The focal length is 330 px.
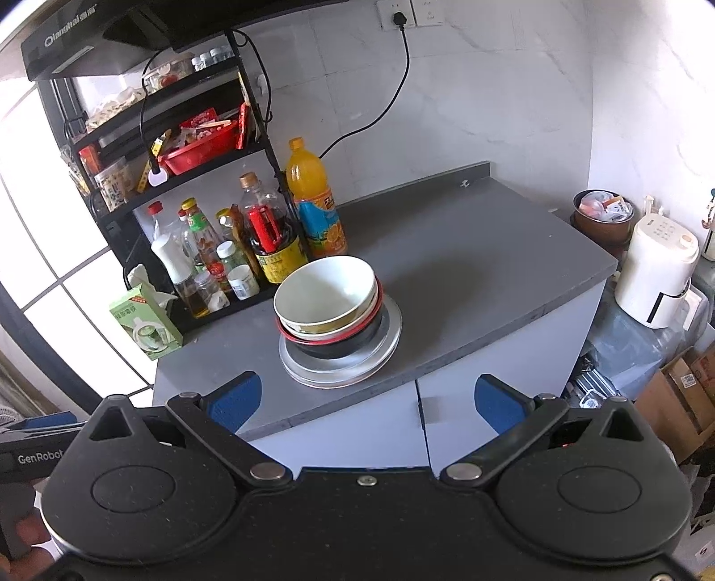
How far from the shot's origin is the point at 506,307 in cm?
54.4

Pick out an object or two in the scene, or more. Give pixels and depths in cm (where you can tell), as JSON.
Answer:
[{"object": "grey counter", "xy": [483, 268], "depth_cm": 62.7}, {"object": "white bowl", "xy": [323, 290], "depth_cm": 53.6}, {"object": "orange drink bottle", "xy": [315, 206], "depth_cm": 64.0}, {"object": "white appliance", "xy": [656, 277]}, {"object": "green carton", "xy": [145, 324], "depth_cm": 56.6}]

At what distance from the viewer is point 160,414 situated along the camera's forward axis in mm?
74

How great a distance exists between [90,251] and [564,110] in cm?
152.9

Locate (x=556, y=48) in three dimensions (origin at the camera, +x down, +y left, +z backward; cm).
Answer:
(-78.1, -59.7, -71.7)

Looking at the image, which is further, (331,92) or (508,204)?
(508,204)

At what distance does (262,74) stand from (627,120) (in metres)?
1.150

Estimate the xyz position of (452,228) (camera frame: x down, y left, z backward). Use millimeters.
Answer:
(-152, -193, -751)

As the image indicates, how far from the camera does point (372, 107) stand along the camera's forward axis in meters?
0.716

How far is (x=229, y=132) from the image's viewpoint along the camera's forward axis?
1.763 ft

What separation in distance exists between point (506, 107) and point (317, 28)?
1.899 ft

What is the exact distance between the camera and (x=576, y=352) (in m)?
0.740

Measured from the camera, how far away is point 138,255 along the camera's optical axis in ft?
2.189

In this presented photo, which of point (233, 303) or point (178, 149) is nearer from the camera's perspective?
point (178, 149)

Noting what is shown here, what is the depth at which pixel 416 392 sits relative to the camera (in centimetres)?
55.5

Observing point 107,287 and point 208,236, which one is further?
point 107,287

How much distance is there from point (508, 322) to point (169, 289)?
2.621 ft

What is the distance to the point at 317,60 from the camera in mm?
606
